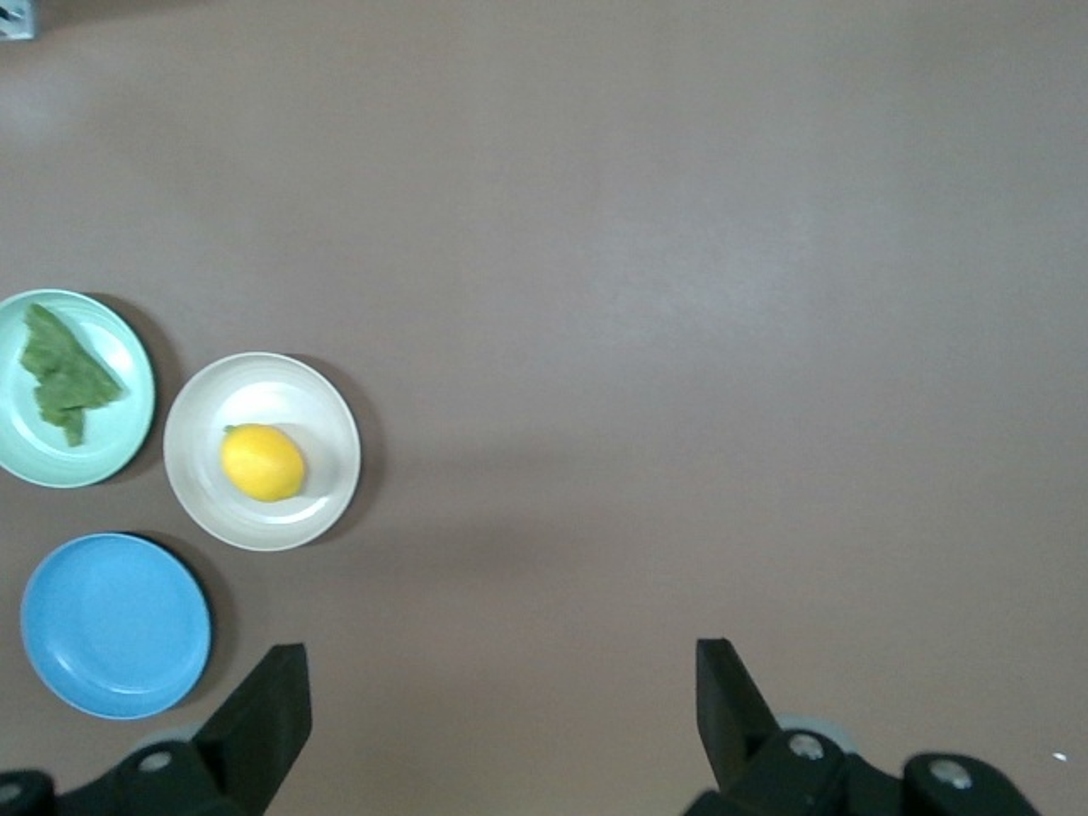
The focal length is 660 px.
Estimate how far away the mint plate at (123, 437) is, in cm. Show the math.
Real span ≈ 19.6 cm
Edge pixels: (78, 293), (78, 487)
Apparent span = 487 − 293 = 194 px
Distance = focal length × real span ÷ apparent span = 660 × 19.6 ÷ 194 = 66.7 cm
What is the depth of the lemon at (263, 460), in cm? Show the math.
Real span ≈ 7.1 cm
Edge pixels: (263, 425), (263, 500)
Apparent span = 500 − 425 = 75 px
Distance = focal length × real span ÷ apparent span = 660 × 7.1 ÷ 75 = 62.5 cm
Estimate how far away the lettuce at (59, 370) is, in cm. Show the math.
Real span ≈ 7.0 cm
Edge pixels: (34, 394), (84, 348)
Apparent span = √((84 − 34)² + (394 − 348)²) = 68 px
Distance = focal length × real span ÷ apparent span = 660 × 7.0 ÷ 68 = 67.9 cm
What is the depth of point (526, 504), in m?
0.658
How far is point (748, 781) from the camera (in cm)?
9.6
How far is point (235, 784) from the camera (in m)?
0.114
